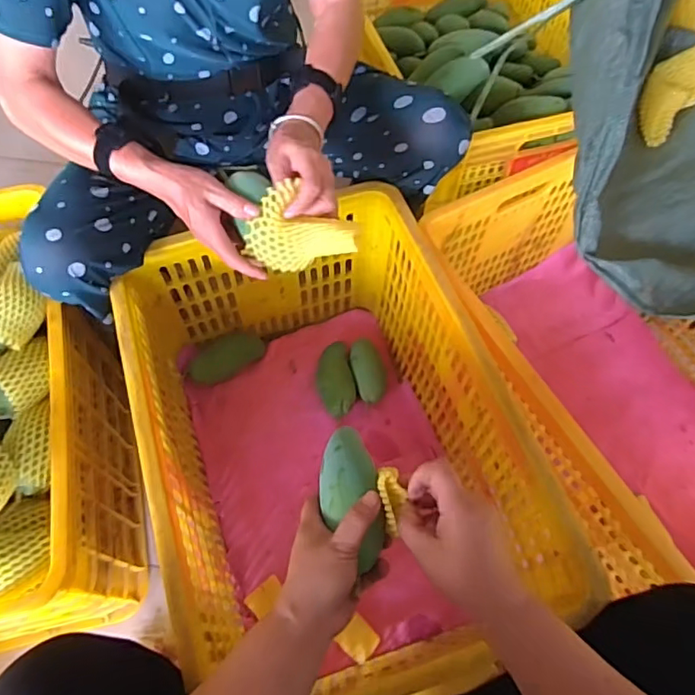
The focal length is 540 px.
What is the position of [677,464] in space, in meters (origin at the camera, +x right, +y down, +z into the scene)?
(0.542, 0.196, 0.926)

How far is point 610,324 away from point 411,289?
46.4 cm

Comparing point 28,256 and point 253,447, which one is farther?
point 253,447

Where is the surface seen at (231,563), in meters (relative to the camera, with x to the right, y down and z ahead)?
(-0.183, 0.336, 0.814)

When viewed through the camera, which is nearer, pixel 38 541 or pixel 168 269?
pixel 38 541

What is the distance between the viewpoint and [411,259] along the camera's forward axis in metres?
0.761

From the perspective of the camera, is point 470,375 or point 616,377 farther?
point 616,377

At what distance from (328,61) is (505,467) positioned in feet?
1.774

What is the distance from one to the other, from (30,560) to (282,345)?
540mm

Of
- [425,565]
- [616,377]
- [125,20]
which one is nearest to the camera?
[425,565]

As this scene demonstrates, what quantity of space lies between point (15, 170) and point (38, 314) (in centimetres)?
113.1

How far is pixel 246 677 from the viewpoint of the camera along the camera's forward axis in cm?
36.1

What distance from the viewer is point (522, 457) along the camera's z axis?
0.609 metres

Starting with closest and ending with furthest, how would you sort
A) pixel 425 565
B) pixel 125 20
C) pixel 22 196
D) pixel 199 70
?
1. pixel 425 565
2. pixel 125 20
3. pixel 199 70
4. pixel 22 196

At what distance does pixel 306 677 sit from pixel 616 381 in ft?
2.671

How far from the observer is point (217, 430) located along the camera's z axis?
911 mm

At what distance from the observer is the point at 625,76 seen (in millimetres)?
470

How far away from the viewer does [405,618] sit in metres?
0.786

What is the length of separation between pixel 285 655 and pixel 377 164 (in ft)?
2.073

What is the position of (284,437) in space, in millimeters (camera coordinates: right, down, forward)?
(-113, 158, 926)

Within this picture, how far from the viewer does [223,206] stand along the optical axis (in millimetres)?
558

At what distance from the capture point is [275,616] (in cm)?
39.2

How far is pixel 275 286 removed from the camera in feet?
2.946
